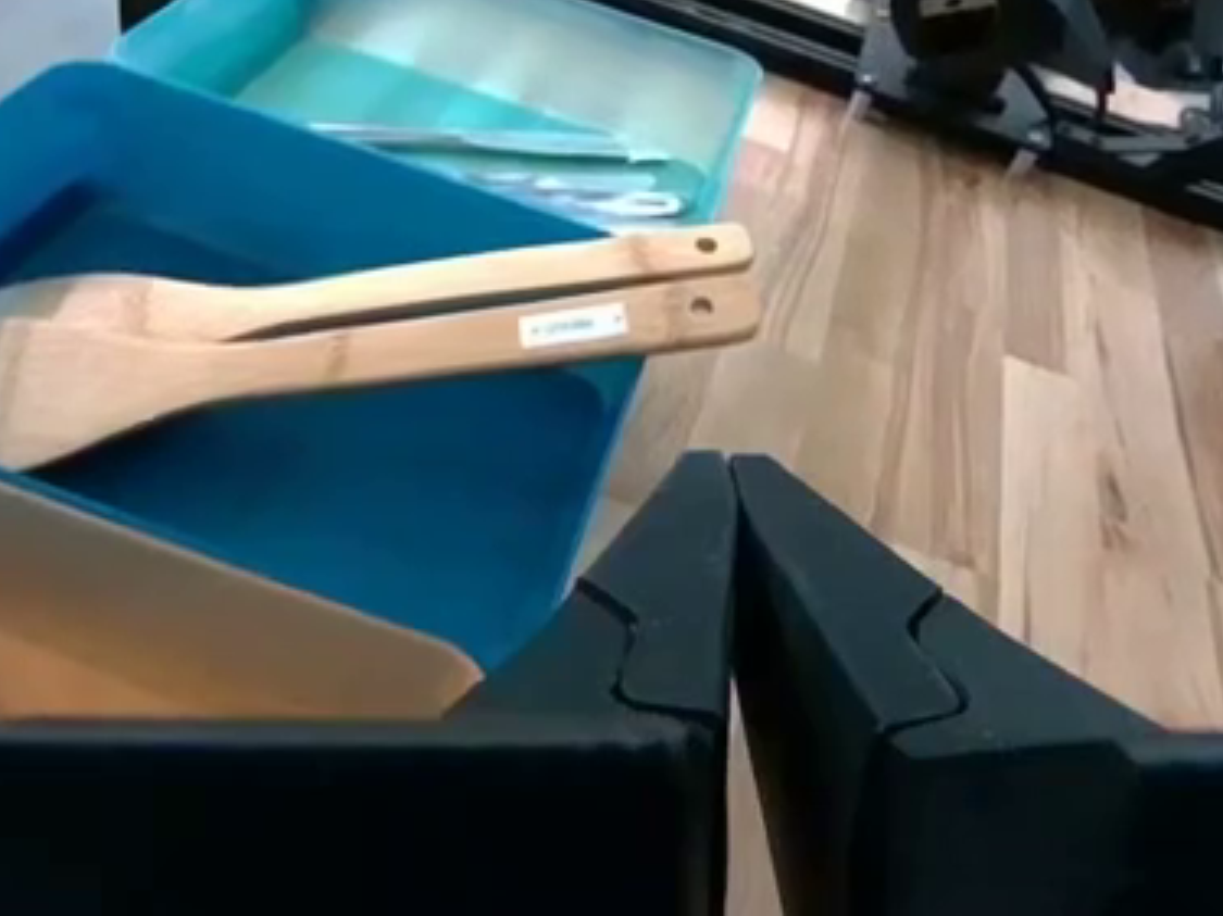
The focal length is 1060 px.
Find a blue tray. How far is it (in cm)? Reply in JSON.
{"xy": [402, 493], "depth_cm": 38.8}
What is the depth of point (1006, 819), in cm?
4.4
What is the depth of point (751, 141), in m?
0.623
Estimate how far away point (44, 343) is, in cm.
35.5
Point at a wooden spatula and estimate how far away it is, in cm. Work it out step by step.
Position in the image: (148, 308)
Opposite edges: (21, 318), (752, 261)
Size in pixels = sqrt((752 - 21)^2 + (318 - 261)^2) = 733 px
Real size ≈ 26.1 cm
Distance from the camera = focal length * real size / size in pixels = 1060 * 26.1 / 733 = 37.7 cm
